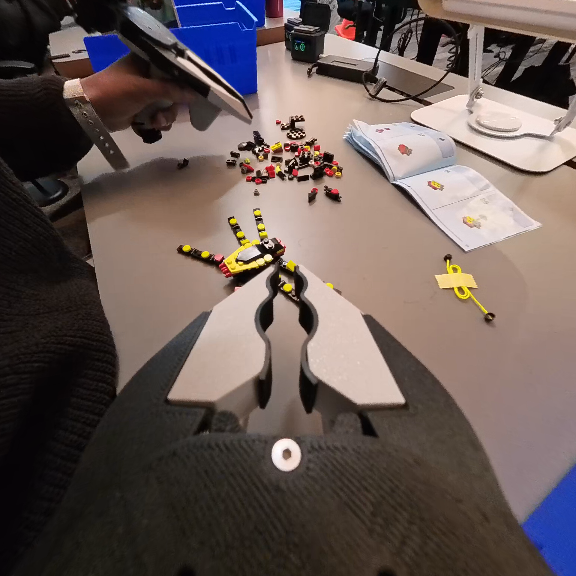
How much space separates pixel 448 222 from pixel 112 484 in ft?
1.08

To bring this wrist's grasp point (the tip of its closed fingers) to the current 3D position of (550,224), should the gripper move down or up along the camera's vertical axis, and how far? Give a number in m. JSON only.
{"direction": "up", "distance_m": 0.056}

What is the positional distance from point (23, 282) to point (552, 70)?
235.0 centimetres

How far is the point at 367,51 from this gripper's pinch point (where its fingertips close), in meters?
0.82

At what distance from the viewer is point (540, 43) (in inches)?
72.30

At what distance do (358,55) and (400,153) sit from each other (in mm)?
518

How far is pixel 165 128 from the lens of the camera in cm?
33.1

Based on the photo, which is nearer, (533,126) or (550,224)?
(550,224)

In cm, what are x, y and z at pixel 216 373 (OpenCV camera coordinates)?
(-2.1, 2.5, 7.1)

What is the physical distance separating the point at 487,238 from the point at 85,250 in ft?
4.95

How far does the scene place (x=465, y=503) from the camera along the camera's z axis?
0.143 ft

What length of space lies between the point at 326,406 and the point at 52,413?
0.19 m

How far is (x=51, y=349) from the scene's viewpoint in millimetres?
164

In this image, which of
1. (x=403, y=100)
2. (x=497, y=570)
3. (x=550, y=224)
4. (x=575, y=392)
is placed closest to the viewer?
(x=497, y=570)

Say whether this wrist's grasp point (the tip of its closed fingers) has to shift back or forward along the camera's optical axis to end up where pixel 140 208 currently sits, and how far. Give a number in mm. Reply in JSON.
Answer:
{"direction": "forward", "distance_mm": 150}

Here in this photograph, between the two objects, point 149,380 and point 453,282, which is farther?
point 453,282

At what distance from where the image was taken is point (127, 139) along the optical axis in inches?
15.88

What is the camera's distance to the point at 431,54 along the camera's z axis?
1.80 meters

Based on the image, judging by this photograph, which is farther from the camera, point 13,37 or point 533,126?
point 13,37

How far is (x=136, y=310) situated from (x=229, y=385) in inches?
7.70

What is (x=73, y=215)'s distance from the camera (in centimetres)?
130.5

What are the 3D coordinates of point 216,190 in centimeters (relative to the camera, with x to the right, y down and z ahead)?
(-9.4, -12.9, 31.9)

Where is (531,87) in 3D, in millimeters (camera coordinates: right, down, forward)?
(1422, -1172, 1410)

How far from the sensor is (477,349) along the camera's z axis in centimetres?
19.2

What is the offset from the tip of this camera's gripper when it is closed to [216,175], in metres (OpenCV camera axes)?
(-0.101, -0.144, 0.187)

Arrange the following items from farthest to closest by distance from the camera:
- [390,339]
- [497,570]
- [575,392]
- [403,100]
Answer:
[403,100] > [575,392] > [390,339] > [497,570]

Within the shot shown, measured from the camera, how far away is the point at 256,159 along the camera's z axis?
0.36m
